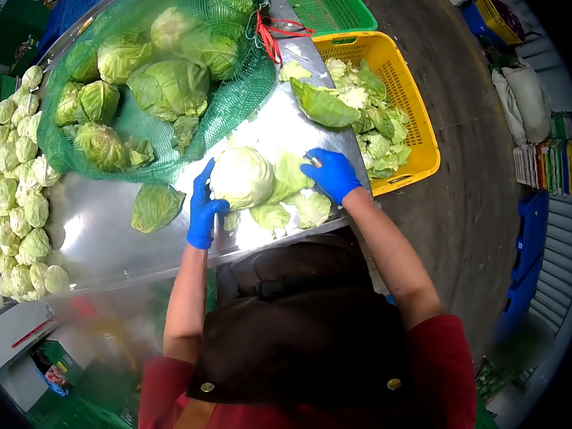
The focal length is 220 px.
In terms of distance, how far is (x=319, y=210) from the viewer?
0.489 meters

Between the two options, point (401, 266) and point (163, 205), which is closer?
point (401, 266)

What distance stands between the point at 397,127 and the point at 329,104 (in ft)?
1.985

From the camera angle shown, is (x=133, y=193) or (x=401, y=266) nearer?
(x=401, y=266)

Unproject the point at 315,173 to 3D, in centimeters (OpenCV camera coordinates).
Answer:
(5.5, -7.7, 40.9)

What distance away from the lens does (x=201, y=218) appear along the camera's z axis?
359 millimetres

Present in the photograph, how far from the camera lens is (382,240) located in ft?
1.105

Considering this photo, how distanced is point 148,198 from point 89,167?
164 mm

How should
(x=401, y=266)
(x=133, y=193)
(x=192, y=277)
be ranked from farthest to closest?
1. (x=133, y=193)
2. (x=192, y=277)
3. (x=401, y=266)

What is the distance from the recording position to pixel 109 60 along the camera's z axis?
0.293 meters

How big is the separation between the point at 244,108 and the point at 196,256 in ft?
1.014

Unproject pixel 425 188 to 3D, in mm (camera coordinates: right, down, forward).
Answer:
(959, -169, 1274)

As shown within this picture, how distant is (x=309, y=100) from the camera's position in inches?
14.87

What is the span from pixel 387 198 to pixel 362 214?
106.2 centimetres

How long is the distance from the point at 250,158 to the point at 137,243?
0.398 metres

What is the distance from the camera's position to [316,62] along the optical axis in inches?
17.41

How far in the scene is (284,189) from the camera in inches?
17.85

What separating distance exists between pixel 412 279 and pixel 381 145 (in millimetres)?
636

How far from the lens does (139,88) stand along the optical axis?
1.046ft

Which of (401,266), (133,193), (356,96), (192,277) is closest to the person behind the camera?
(401,266)

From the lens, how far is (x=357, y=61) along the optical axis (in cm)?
81.9

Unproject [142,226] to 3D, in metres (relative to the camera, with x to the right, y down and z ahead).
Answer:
(-0.343, 0.032, 0.450)
